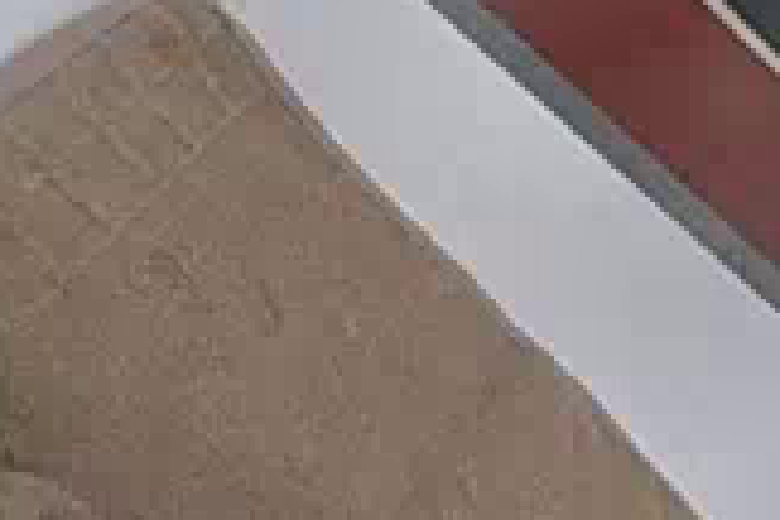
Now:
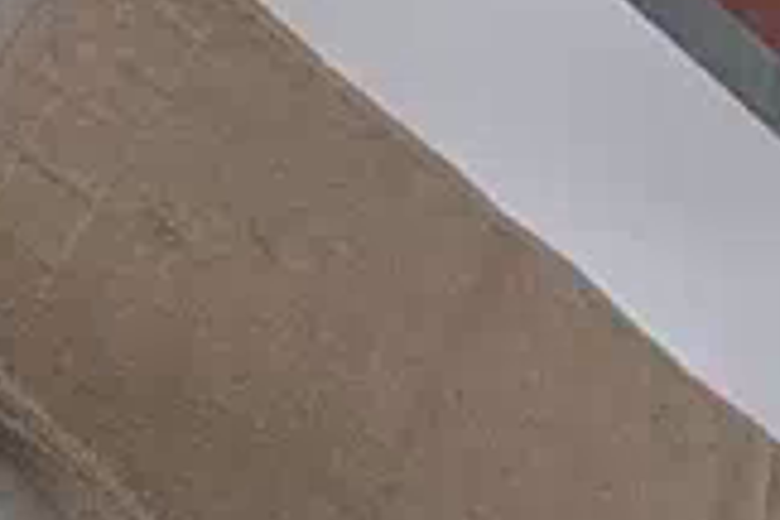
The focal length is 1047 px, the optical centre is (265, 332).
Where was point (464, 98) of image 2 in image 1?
[510, 292]
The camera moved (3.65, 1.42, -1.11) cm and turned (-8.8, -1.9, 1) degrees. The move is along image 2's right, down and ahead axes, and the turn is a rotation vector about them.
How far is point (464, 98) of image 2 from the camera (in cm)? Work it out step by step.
In image 1: (510, 292)
Lens distortion: small
Corrected for the turn = (510, 292) rotated by (8.8, 1.9, -1) degrees = (550, 123)
Parallax in x = 550 − 464 = 86 px
Pixels from centre = 550 − 265 = 285 px
Depth = (focal length × move right − pixels from centre × move ahead) / parallax = (1047 × 3.65 − 285 × (-1.11)) / 86 = (3821.55 − (-316.35)) / 86 = 4137.9 / 86 = 48.1 cm
